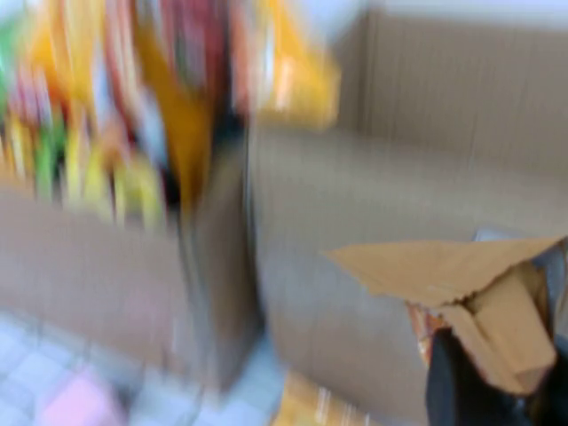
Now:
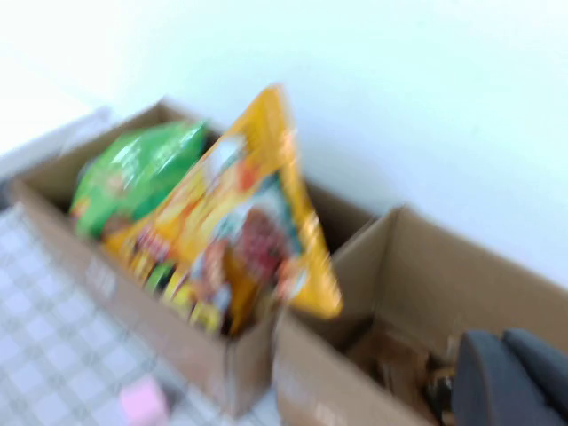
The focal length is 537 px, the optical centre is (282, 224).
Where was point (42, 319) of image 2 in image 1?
out of view
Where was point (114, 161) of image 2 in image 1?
out of view
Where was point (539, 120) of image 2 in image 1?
out of view
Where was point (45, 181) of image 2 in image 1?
out of view
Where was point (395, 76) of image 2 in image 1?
out of view
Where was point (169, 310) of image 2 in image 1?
[82, 214]
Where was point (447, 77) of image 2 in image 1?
out of view
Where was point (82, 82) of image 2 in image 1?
out of view
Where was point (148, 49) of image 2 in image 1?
out of view
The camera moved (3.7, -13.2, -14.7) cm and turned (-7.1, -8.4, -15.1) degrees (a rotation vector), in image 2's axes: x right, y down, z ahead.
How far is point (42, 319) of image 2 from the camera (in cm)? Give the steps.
In image 1: out of view, so can't triangulate
Depth ≈ 60.1 cm
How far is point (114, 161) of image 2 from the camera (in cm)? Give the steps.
In image 1: out of view, so can't triangulate
Depth ≈ 58.9 cm
